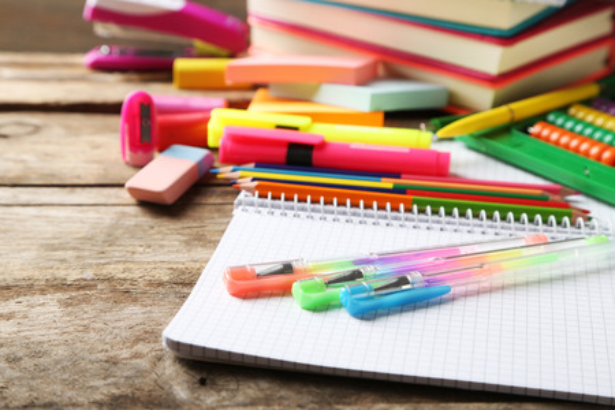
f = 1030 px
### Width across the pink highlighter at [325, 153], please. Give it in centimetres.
1.5 centimetres

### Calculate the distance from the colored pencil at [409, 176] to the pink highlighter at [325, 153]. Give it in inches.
1.8 inches

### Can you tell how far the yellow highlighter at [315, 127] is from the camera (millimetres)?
550 millimetres

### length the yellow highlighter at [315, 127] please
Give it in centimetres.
11.6 centimetres

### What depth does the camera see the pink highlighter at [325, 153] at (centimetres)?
52.4 centimetres

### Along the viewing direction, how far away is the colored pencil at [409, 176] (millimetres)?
506 millimetres

